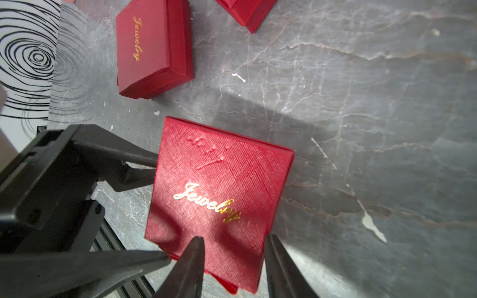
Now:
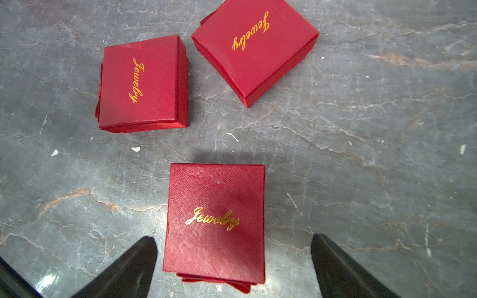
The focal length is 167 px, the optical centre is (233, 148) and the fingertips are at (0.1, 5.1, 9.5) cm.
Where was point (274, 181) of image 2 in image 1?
[291, 124]
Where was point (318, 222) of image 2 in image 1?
[364, 177]
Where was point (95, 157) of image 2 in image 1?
[132, 126]
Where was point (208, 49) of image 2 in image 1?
out of view
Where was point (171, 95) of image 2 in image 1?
[162, 43]
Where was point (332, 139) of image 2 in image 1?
[393, 36]
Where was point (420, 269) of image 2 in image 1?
out of view
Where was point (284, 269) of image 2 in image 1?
[309, 240]
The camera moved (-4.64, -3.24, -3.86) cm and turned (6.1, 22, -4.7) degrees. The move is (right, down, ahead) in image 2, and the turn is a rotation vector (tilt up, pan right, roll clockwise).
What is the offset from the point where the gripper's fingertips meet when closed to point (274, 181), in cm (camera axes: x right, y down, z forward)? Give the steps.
Match in image 1: (291, 124)
Lens distortion: small
With the camera's turn undone = (291, 124) rotated by (-6.1, -22, 4.7) degrees = (225, 145)
Shift in x = 225 - 274 = -49 px
Pixels from centre = 225 - 233 = -8 px
Depth = (focal length * move right - pixels from centre * move ahead) / shift = (167 * (-4.64) - (-8) * (-3.86)) / (-49) = (-774.88 - 30.88) / (-49) = -805.76 / (-49) = 16.4 cm
Right of the camera ≈ 4.0 cm
Down from the camera ≈ 3.0 cm
From the fingertips = (right, down, depth) - fingertips = (4.0, 3.0, 16.4) - (0.1, 5.1, 9.5) = (3.9, -2.1, 6.9) cm
Is that point where the fingertips would close? no
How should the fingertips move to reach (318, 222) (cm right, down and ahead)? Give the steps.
Match in image 1: (364, 177)
Lens distortion: small
With the camera's turn undone = (364, 177) rotated by (-6.1, -22, 4.7) degrees = (280, 195)
Shift in x = 280 - 318 = -38 px
Pixels from centre = 280 - 233 = 47 px
Depth = (focal length * move right - pixels from centre * move ahead) / shift = (167 * (-4.64) - 47 * (-3.86)) / (-38) = (-774.88 - (-181.42)) / (-38) = -593.46 / (-38) = 15.6 cm
Right of the camera ≈ 8.0 cm
Down from the camera ≈ 6.4 cm
From the fingertips = (right, down, depth) - fingertips = (8.0, 6.4, 15.6) - (0.1, 5.1, 9.5) = (7.9, 1.3, 6.1) cm
Is that point where the fingertips would close? no
